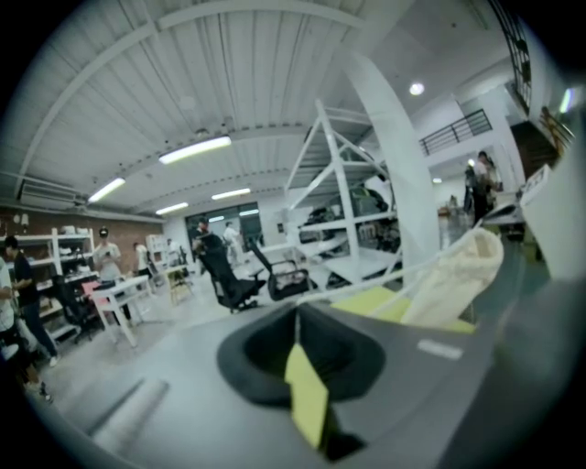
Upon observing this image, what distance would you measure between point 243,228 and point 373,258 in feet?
13.32

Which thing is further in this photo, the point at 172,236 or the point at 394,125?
the point at 172,236

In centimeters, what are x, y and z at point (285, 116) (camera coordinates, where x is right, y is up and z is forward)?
(-15.2, 196.0, 185.6)

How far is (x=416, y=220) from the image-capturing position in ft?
2.52

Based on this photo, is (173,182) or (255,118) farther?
(173,182)

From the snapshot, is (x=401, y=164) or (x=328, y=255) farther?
(x=328, y=255)

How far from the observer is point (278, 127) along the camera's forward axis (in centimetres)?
207.0

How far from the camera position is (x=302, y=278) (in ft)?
4.85

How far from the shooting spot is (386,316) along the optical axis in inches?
16.17

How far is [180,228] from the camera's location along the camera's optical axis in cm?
393.0

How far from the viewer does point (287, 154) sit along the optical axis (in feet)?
10.35

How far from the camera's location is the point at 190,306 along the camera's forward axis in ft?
6.75

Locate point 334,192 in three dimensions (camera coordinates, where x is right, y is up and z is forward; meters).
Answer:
(0.567, 0.598, 1.847)

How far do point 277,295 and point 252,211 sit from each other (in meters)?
3.69

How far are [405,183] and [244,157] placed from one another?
10.432 feet

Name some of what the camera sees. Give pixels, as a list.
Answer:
- bag [458, 279]

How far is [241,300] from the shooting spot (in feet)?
4.42

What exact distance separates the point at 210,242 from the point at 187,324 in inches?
56.43
